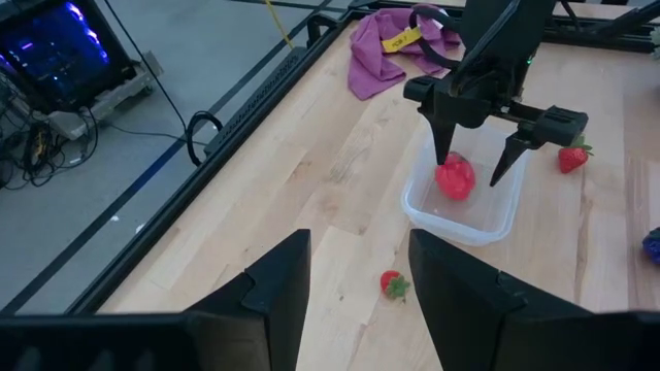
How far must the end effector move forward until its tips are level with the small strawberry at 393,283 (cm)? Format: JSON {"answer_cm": 20.9}
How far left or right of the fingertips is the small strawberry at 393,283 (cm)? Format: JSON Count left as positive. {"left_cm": -5.5}
